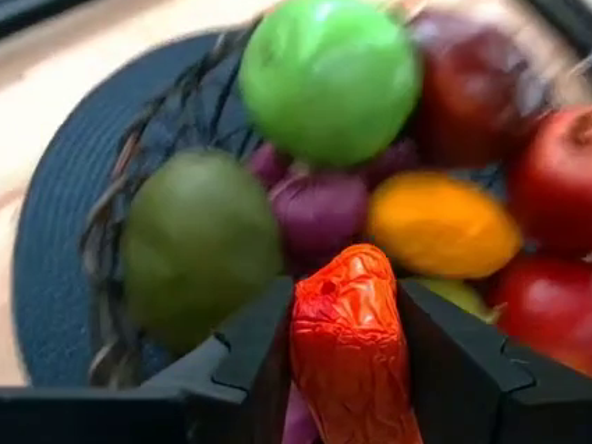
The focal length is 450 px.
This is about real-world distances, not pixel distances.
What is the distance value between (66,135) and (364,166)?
0.189 meters

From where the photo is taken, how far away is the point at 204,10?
351 millimetres

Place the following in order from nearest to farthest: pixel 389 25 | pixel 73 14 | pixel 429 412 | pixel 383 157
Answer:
pixel 429 412, pixel 389 25, pixel 383 157, pixel 73 14

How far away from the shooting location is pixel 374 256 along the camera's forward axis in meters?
0.105

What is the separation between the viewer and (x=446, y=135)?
0.727 feet

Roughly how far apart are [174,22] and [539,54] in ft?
1.239

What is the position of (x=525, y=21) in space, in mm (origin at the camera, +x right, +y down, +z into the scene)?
(254, -222, 486)

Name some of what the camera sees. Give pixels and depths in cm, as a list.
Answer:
- red-orange pepper [347,350]: 8.8 cm

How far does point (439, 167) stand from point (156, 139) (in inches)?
7.09

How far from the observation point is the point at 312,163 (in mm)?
206

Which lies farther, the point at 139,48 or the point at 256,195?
the point at 139,48

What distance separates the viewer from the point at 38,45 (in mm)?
298

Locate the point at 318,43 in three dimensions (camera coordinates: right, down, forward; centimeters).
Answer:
(0.9, -7.3, 18.5)

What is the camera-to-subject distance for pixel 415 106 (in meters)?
0.223

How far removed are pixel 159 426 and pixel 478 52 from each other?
0.748 ft

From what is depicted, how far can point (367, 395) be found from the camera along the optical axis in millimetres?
91

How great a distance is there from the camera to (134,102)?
0.998 ft

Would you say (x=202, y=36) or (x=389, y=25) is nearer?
(x=389, y=25)
